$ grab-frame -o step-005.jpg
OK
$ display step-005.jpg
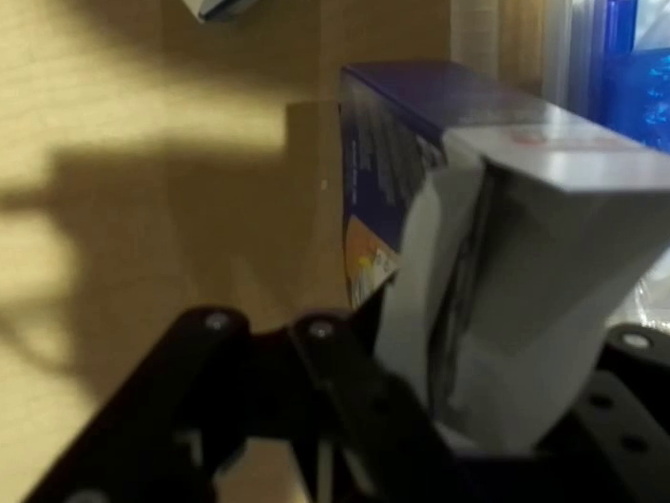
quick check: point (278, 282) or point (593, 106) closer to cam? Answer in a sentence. Comparing point (278, 282) and point (593, 106), the smaller distance from the camera belongs to point (593, 106).
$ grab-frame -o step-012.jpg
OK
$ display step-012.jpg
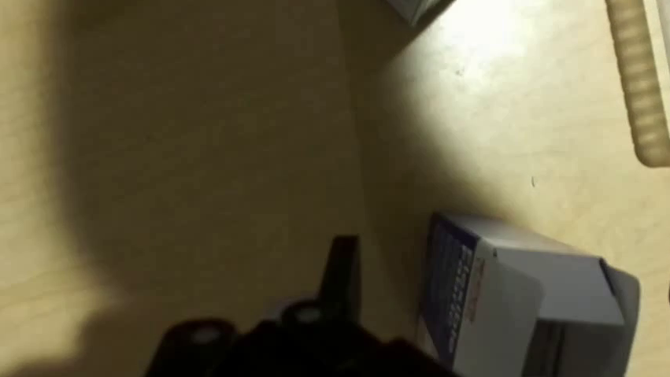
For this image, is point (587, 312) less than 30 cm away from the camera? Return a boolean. true
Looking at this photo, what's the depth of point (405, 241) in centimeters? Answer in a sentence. From the viewpoint of this photo, point (405, 241) is 25.8 cm away.
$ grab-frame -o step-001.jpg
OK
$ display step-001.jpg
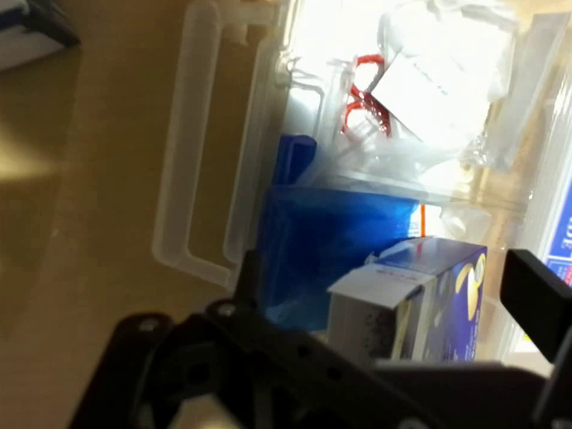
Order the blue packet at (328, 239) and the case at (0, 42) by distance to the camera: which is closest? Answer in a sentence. From the camera's viewpoint, the closer of the blue packet at (328, 239) and the case at (0, 42) is the case.
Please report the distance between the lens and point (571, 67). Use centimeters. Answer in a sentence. Along the camera's viewing axis, point (571, 67) is 26.0 cm out.
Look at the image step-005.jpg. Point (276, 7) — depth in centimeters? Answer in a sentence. Along the camera's viewing axis, point (276, 7) is 31.2 cm out.
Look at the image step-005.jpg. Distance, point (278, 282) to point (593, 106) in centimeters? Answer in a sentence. Point (278, 282) and point (593, 106) are 16.8 cm apart.
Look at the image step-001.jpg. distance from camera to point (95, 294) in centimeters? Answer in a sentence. Measured from the camera, point (95, 294) is 26.9 cm away.
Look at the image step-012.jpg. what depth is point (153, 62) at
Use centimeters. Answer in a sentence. Point (153, 62) is at a depth of 25.8 cm.
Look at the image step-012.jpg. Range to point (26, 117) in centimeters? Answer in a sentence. The image puts point (26, 117) at a depth of 26.0 cm.
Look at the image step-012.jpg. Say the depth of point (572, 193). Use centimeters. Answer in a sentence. The distance between the lens and point (572, 193) is 25.5 cm.
